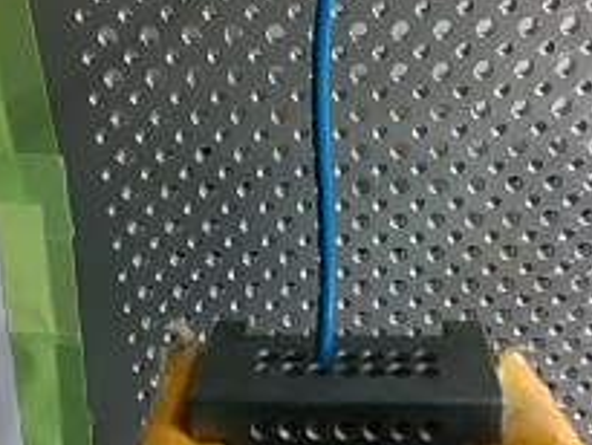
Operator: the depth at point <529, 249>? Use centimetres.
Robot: 46.6cm
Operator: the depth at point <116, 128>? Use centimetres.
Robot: 44.4cm
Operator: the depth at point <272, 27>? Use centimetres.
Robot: 42.3cm
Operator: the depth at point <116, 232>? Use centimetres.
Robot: 46.9cm
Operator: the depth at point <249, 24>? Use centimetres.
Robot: 41.9cm
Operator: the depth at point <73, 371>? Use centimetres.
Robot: 50.8cm
